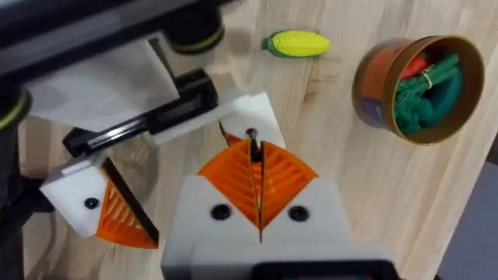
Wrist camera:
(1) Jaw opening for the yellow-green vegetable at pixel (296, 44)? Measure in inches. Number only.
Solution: 1.4
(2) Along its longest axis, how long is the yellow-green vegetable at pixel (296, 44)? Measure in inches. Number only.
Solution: 3.5
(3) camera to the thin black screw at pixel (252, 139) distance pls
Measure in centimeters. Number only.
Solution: 19.1
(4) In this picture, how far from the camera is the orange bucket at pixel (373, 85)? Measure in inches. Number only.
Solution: 14.8
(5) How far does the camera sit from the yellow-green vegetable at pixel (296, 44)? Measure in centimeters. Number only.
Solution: 35.9
